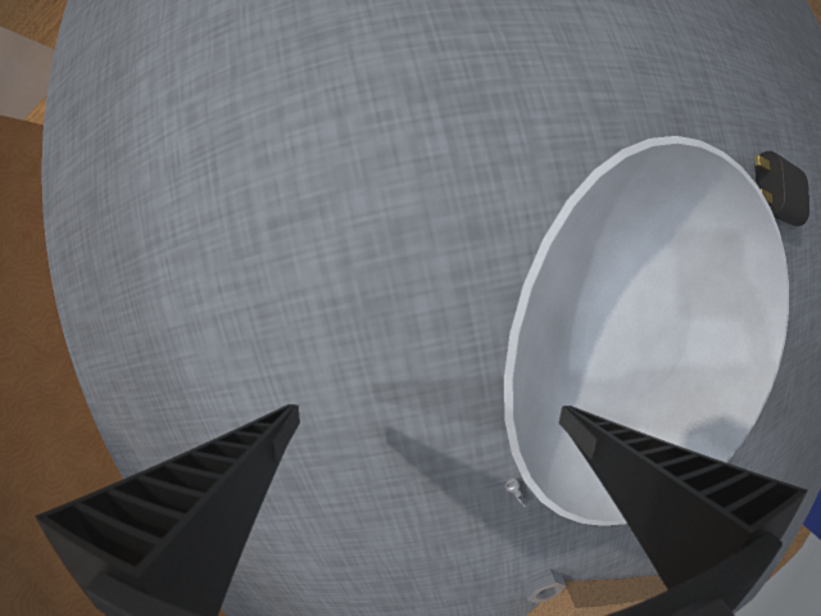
**The bolt at (513, 488): lateral and vertical shift needed to align the TCP?**
Right: 4.6 cm / down: 5.7 cm

**Operator check: the charger at (775, 188) left or right of TCP?**
Right

**Operator here: in the gripper camera, should I jog up or down to aim at the charger at (775, 188)?**
Up

**For the TCP to reach the bowl at (647, 317), what translation is needed in the TCP frame?**
Right: 11.2 cm / up: 3.4 cm / forward: 2.3 cm

